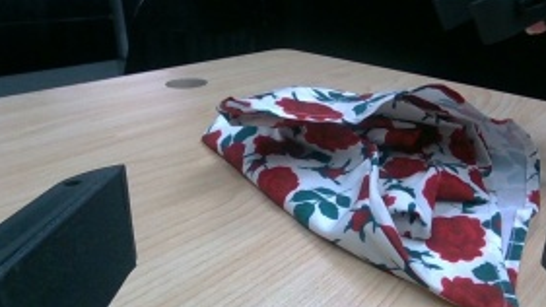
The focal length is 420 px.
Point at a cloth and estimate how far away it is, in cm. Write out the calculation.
Pixel: (374, 181)
Edges: (251, 96), (528, 234)
Size in pixels = sqrt((528 - 251)**2 + (234 - 96)**2) = 309 px
Actual size ~ 17.1 cm
Distance = focal length * actual size / size in pixels = 420 * 17.1 / 309 = 23.2 cm
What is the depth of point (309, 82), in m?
0.521
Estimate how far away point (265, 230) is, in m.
0.235
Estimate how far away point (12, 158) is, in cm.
31.2
